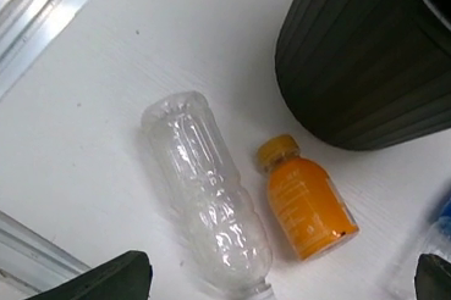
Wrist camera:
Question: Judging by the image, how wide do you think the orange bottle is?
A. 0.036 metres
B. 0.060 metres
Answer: B.

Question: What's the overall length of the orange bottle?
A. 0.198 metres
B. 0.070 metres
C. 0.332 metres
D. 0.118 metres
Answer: D.

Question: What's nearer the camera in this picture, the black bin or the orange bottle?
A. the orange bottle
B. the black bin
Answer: B.

